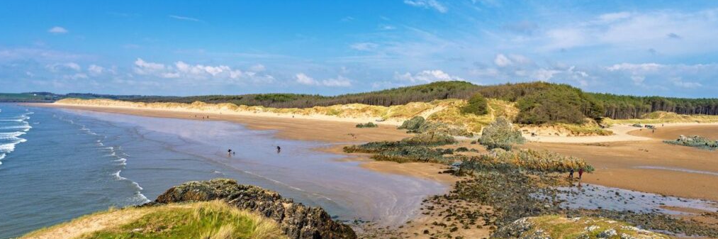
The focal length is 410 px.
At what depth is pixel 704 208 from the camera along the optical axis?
734 inches

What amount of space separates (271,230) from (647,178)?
26219mm

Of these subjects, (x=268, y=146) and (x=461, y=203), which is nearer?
(x=461, y=203)

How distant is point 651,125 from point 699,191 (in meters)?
69.0

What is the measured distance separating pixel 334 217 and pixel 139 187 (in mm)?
11255

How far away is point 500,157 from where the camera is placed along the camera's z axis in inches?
1136

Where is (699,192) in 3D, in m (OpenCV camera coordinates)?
(18.52, 3.98, 22.20)

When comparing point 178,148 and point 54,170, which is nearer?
point 54,170

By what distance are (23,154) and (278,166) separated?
20598 mm

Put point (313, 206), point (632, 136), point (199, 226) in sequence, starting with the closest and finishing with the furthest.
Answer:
point (199, 226)
point (313, 206)
point (632, 136)

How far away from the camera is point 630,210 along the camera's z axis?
17.8m

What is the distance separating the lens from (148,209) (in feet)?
31.9

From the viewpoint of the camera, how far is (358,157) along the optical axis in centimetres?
3369

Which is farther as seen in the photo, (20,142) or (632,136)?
(632,136)

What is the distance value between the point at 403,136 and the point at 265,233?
44.1 m

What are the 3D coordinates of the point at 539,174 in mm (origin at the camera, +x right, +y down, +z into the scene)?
(11693, 3580, 26358)

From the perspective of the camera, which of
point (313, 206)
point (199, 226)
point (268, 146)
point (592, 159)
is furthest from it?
point (268, 146)

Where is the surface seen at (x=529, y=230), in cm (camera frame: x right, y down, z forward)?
(437, 286, 1046)

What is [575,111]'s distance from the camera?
2347 inches

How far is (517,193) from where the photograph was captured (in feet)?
67.9

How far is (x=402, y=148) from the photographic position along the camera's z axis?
3829 cm

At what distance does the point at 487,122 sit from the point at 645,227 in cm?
4674

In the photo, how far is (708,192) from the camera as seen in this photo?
73.2 ft
